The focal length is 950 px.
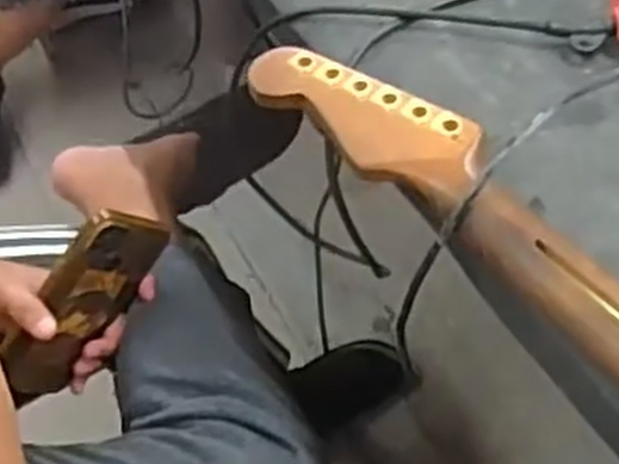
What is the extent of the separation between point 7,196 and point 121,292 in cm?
99.6

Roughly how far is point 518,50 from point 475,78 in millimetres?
44

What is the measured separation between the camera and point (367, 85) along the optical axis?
2.067ft

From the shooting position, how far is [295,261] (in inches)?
59.62

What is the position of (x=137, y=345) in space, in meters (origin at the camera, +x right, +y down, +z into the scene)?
(-0.132, 0.086, 0.772)

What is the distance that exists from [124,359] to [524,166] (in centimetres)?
36.9

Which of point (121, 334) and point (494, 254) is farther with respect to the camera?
point (121, 334)

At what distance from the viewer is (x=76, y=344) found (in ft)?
2.631

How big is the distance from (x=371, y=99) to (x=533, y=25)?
14.7 cm

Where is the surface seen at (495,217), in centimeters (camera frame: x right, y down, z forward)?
(10.9, -0.9, 55.0)

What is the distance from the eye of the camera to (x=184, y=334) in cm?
76.5

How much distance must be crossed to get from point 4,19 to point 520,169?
3.772ft

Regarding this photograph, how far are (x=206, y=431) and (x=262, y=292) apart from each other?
83.5 cm

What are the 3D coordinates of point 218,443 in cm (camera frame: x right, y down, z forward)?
(-5.9, 14.0, 66.9)

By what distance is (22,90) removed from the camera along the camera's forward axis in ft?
5.862

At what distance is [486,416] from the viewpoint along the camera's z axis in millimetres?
1302

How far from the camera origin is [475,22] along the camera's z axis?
0.693 meters

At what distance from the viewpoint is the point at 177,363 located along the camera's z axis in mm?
748

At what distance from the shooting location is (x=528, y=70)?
0.660 m
